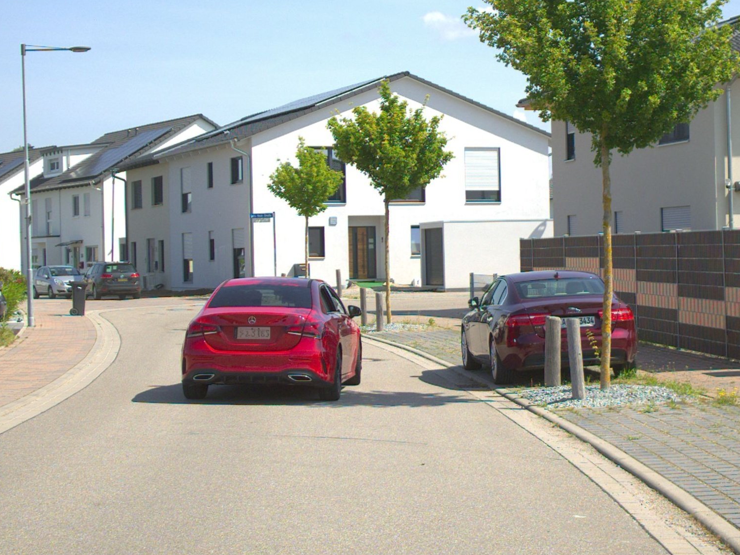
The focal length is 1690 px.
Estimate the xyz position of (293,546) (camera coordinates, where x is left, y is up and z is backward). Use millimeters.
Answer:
(422, -1471, -9282)

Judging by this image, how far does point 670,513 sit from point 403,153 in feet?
87.6

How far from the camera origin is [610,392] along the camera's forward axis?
62.1ft

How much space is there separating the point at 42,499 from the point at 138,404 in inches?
304

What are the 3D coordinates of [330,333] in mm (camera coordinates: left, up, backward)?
(431, -606, -18440)

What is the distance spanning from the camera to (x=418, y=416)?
57.8 ft

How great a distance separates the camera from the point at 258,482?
11.9 metres

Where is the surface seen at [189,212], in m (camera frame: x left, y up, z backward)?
(7.97, 2.84, -74.38)

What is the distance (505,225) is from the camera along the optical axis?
2447 inches

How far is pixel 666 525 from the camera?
1030 centimetres

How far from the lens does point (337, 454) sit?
45.5ft

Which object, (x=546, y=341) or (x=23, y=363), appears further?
(x=23, y=363)

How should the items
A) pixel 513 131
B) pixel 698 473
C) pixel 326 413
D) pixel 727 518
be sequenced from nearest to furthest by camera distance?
pixel 727 518
pixel 698 473
pixel 326 413
pixel 513 131

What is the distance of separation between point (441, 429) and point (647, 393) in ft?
11.7

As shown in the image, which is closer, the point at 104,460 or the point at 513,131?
the point at 104,460

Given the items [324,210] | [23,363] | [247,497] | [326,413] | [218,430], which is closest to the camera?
[247,497]

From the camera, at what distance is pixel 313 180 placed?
5649cm

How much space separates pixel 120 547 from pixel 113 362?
17.5m

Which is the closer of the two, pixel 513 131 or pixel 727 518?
pixel 727 518

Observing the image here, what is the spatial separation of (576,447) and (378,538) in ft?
17.4

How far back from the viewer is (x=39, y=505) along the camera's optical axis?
10.6m

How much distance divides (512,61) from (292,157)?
45389 millimetres

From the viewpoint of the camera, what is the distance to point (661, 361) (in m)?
24.5
